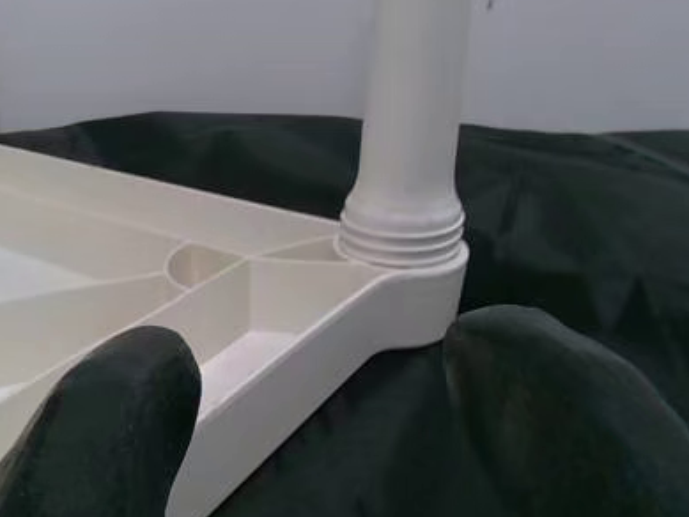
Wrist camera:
### What's the distance to the spot at (619, 126) from the camera position?
~59.5 cm.

### please estimate depth for the spot at (619, 112)
~59.1 cm.

### Depth of the spot at (601, 480) from the viewer?
~6.7 cm.

